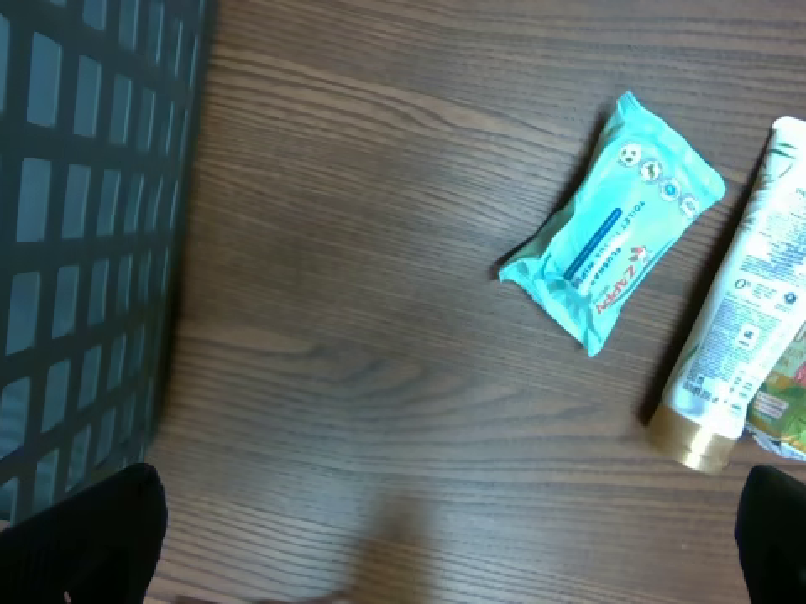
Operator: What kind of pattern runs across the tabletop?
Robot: Wood grain
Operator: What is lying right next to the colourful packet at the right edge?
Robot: A white tube with a gold cap
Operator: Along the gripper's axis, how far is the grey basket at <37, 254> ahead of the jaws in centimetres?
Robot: Approx. 9.7 centimeters
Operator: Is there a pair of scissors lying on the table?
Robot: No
